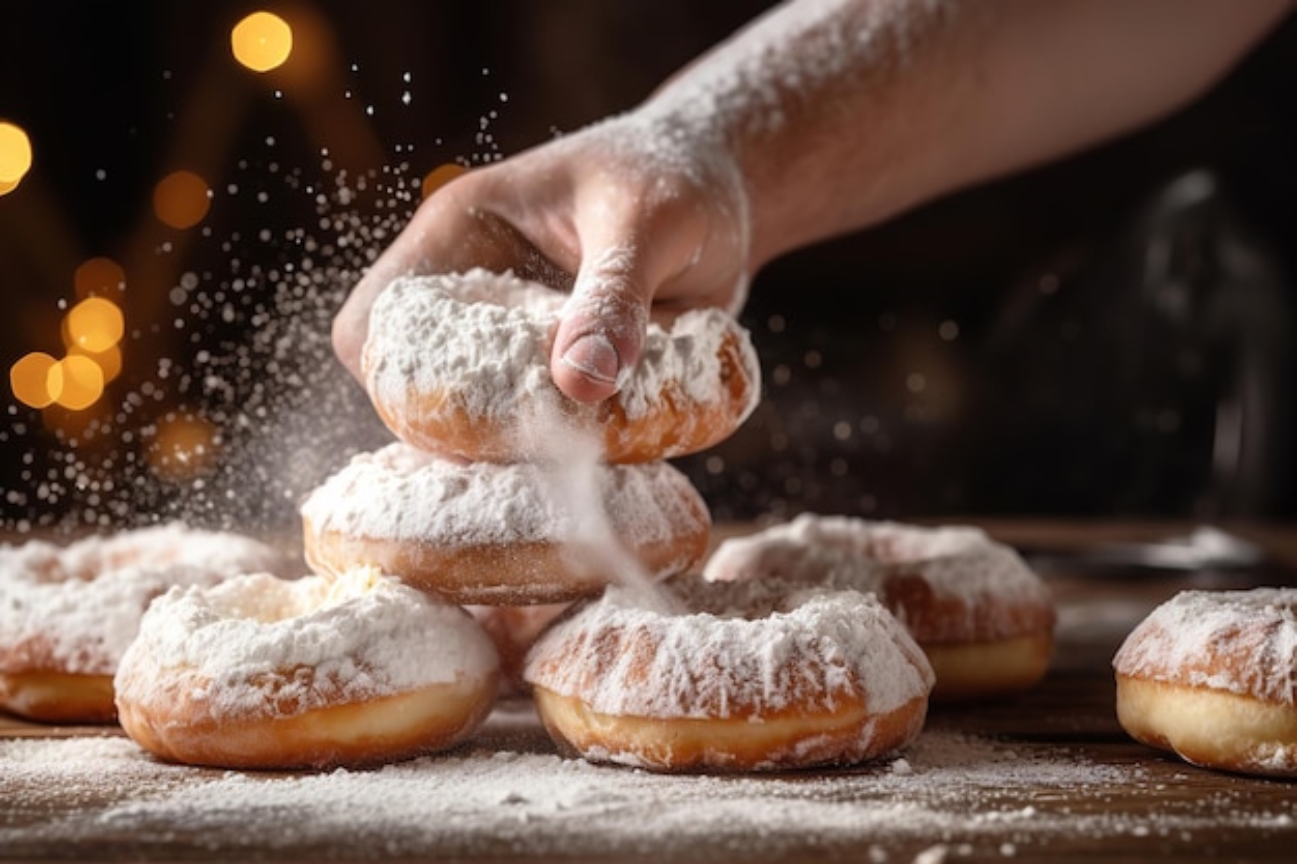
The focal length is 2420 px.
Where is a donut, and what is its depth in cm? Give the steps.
Location: (504, 525)
Edges: (305, 521), (707, 529)
Size in the image = sqrt((707 - 305)**2 + (529 - 521)**2) = 402 px
True size ~ 9.0 cm
Distance from the camera = focal length * true size / size in the image = 2420 * 9.0 / 402 = 54.2 cm
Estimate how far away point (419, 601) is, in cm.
53.9
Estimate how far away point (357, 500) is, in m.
0.55
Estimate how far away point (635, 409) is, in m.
0.54
